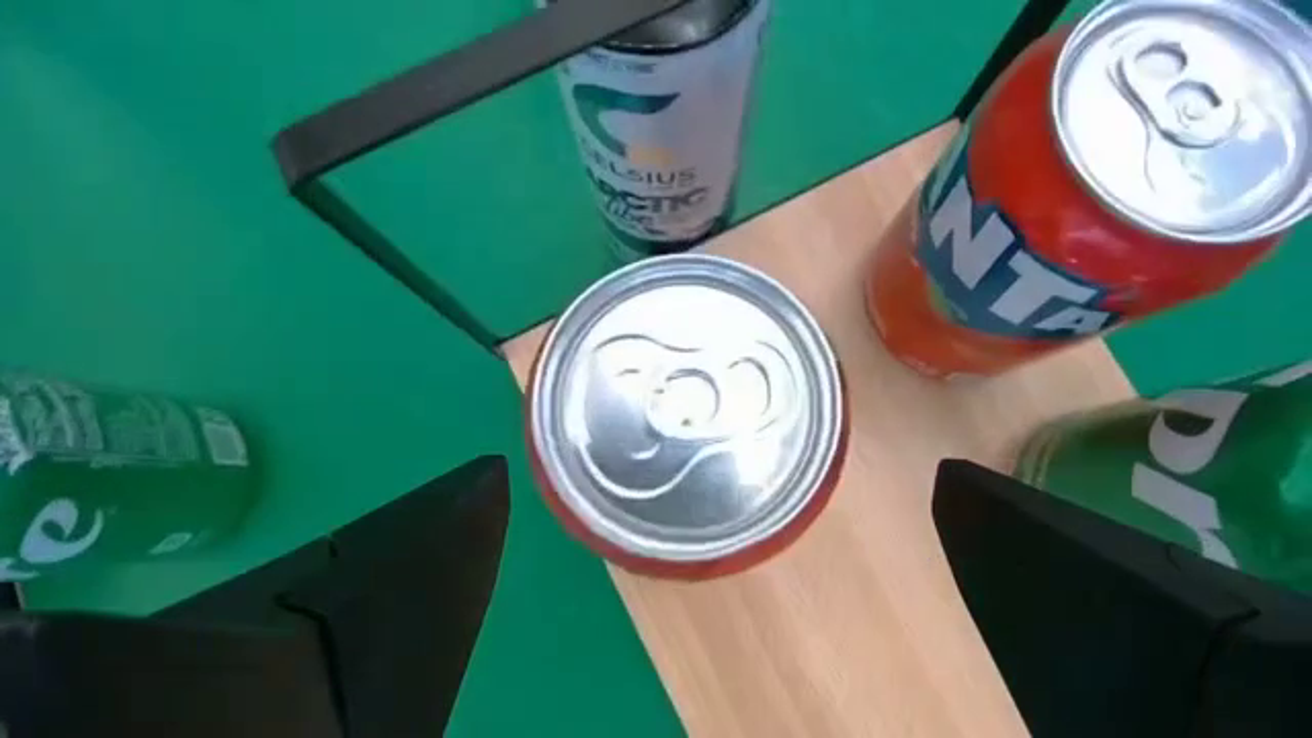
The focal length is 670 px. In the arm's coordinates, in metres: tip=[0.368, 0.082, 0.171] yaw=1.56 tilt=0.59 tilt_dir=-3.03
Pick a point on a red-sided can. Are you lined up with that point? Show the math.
Red-sided can: at (687, 417)
Going straight down, the gripper lands at: (729, 486)
Error right in the image ≈ -0.007 m
Error up in the image ≈ 0.012 m
Image right, in the arm's axes = (cos(yaw), sin(yaw)) = (cos(1.56), sin(1.56)) = (0.011, 1.000)
Image up, in the arm's axes = (-sin(yaw), cos(yaw)) = (-1.000, 0.011)
Move = error right × image right + error up × image up = -0.007 × (0.011, 1.000) + 0.012 × (-1.000, 0.011) = (-0.012, -0.007) m
New position = tip + move = (0.368, 0.082) + (-0.012, -0.007) = (0.356, 0.075) m
Distance to move = √((-0.012)² + (-0.007)²) = 0.014 m
Lined up (within 0.02 m)? 0.014 < 0.02, so yes
